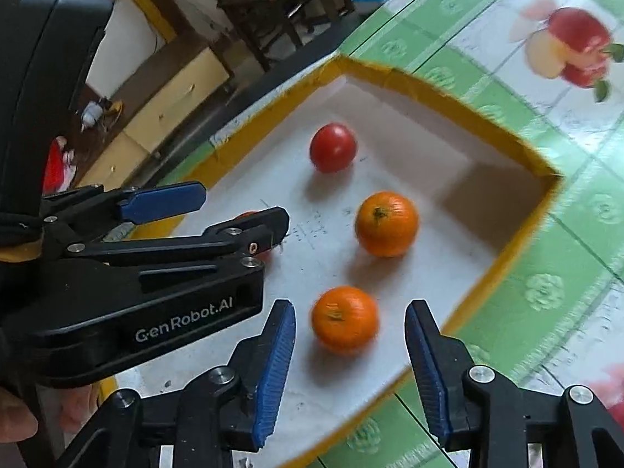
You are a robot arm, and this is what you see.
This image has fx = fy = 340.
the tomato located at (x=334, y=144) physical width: 3.1 centimetres.
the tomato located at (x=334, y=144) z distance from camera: 21.1 centimetres.
